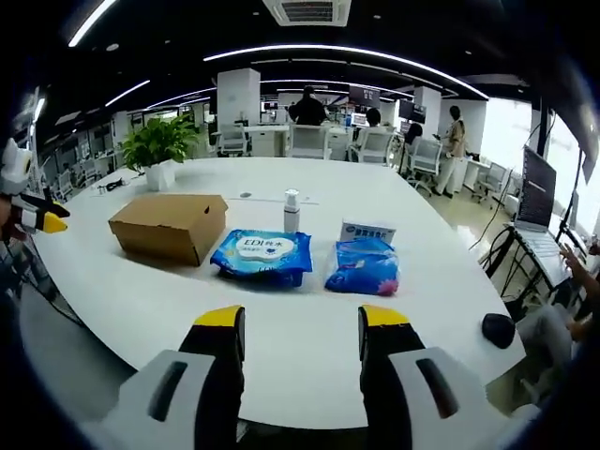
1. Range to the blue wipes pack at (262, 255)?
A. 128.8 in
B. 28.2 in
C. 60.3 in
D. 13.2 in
D
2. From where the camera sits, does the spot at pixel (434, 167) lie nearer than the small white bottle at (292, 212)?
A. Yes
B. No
B
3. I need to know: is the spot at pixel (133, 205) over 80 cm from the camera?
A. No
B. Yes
A
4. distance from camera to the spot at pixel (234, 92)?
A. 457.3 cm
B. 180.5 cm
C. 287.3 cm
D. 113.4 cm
A
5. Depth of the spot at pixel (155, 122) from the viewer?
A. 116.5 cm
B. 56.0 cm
B
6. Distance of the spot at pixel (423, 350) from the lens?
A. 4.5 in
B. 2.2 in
B
